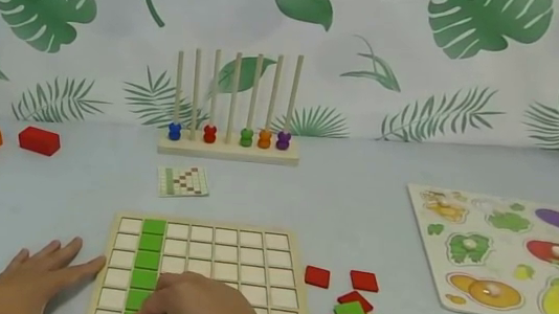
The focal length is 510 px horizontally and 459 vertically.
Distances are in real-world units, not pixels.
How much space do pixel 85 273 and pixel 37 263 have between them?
0.055 metres

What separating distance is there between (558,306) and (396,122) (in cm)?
33.3

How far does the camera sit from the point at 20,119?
2.506 feet

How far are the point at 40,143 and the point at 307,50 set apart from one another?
0.417 m

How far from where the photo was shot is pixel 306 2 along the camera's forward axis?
69.2 centimetres

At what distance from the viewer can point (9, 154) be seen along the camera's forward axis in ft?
2.259

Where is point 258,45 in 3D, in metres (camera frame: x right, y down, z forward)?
(-0.028, -0.174, 0.724)

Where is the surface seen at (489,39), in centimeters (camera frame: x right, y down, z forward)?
(27.0, -17.7, 77.3)

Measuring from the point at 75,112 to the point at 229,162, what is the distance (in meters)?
0.265

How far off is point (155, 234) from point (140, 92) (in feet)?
0.903

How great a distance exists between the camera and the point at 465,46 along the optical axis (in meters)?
0.784

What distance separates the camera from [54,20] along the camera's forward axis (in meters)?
0.654

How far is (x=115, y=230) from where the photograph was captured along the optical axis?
599 mm

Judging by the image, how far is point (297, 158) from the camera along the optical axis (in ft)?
2.580

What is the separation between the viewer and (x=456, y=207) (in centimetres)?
75.4

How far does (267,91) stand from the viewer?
749 mm

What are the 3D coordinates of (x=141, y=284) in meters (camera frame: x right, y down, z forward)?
(-0.146, 0.154, 0.542)
